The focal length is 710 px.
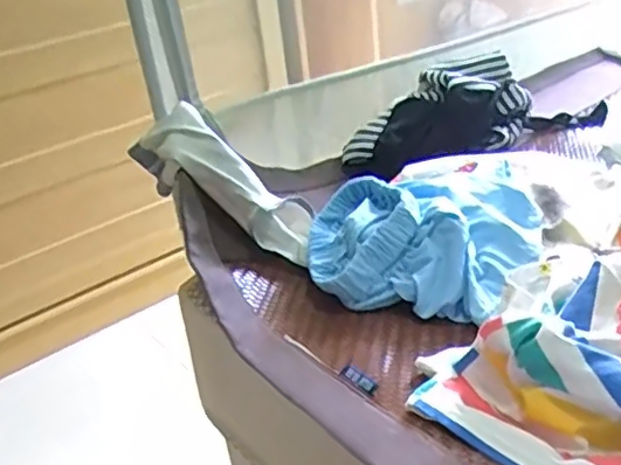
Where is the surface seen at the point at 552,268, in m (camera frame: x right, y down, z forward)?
(0.228, 0.034, 0.659)

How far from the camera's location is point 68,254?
4.479 ft

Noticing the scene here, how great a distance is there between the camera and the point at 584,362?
499 mm

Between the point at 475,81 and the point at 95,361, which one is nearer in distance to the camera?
the point at 475,81

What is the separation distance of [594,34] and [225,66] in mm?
742

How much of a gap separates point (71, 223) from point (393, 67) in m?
0.685

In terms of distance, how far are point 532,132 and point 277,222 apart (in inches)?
18.29

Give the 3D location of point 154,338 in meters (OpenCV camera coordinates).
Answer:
(-0.326, 0.222, 1.516)

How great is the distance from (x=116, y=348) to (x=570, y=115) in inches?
39.38

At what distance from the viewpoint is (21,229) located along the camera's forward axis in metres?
1.293

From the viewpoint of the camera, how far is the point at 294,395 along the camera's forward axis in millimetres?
579

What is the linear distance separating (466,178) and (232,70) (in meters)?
0.867

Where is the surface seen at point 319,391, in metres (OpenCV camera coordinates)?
(0.008, 0.129, 0.578)

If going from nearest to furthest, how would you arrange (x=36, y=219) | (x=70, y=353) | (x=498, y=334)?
(x=498, y=334) → (x=36, y=219) → (x=70, y=353)

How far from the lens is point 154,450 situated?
1.583 metres

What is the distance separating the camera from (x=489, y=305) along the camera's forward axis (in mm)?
643

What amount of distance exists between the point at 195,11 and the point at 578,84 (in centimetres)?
72.0

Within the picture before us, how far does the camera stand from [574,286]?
1.995ft

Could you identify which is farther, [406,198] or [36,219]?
[36,219]

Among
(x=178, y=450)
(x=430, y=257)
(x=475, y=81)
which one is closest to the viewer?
(x=430, y=257)

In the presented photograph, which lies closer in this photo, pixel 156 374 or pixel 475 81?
pixel 475 81

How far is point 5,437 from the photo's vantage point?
1.419 m

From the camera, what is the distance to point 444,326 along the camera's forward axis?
66.6 cm
